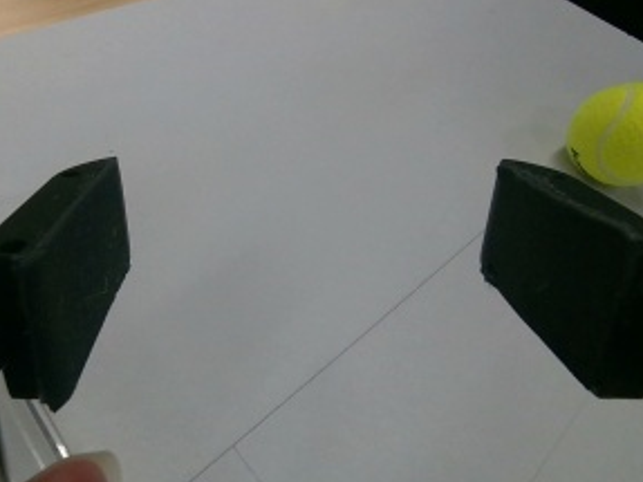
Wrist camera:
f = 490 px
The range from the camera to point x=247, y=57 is 35 cm.
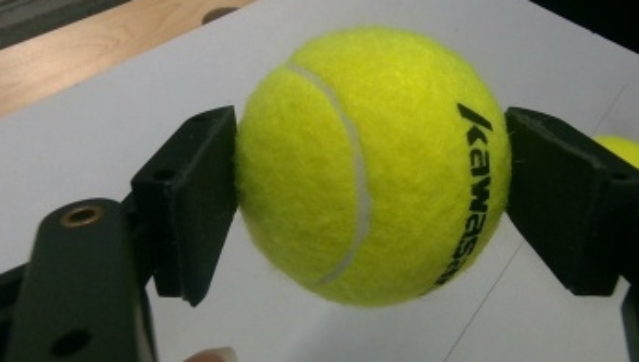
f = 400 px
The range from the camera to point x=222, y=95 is 30 cm.
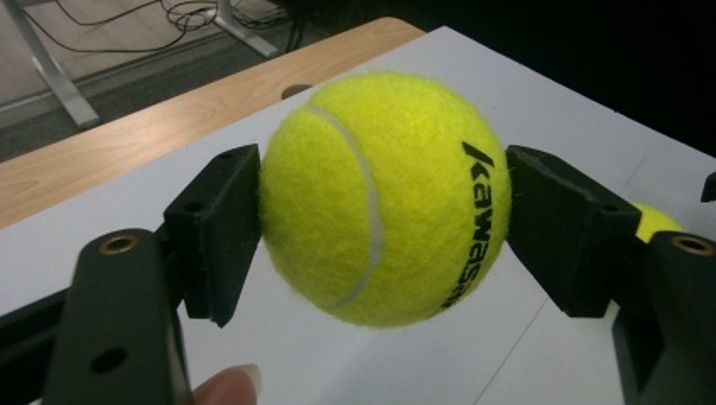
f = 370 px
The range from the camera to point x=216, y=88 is 42 cm.
